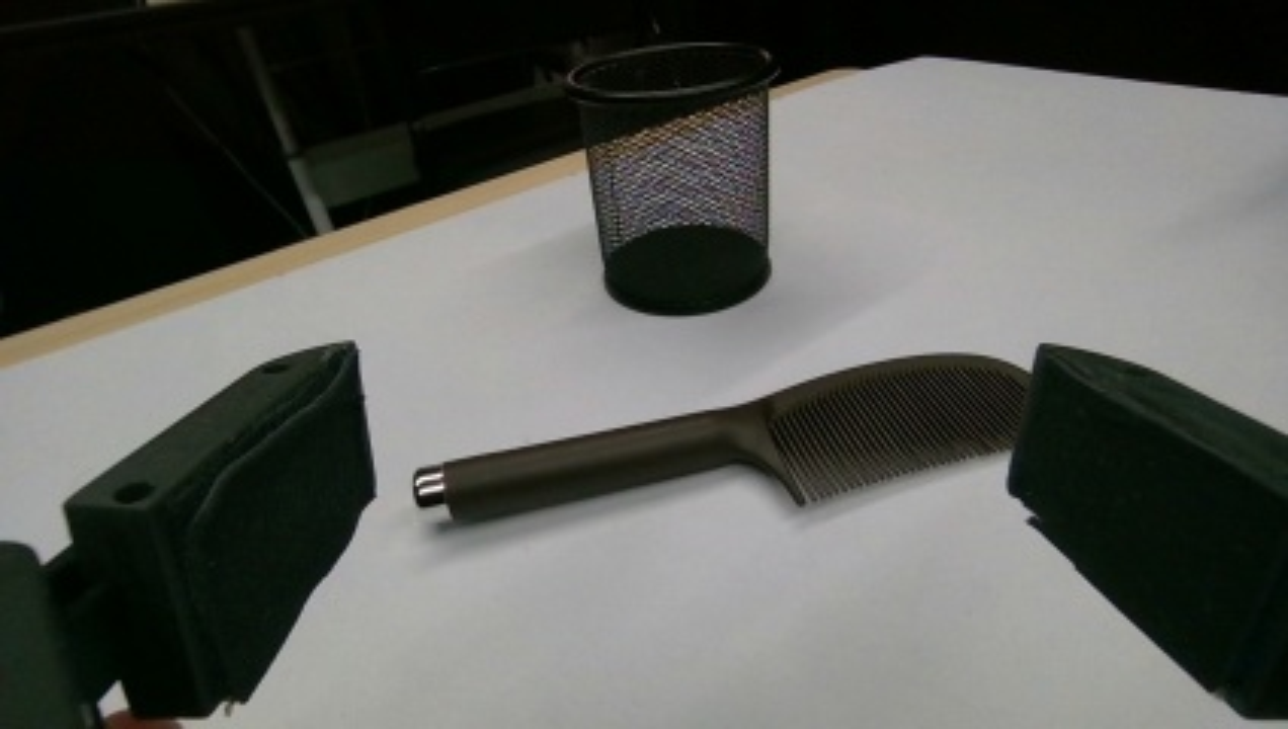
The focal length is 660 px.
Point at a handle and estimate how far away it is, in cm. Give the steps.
Location: (548, 475)
Edges: (416, 500), (735, 438)
Apparent span = sqrt((735 - 416)**2 + (500 - 438)**2) = 325 px
Actual span ~ 10.3 cm
Depth = focal length * actual span / apparent span = 660 * 10.3 / 325 = 20.9 cm
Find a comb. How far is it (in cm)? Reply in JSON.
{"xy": [891, 417], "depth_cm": 22.5}
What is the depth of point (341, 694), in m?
0.17
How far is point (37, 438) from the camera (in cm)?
27.5
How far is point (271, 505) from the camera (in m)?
0.07
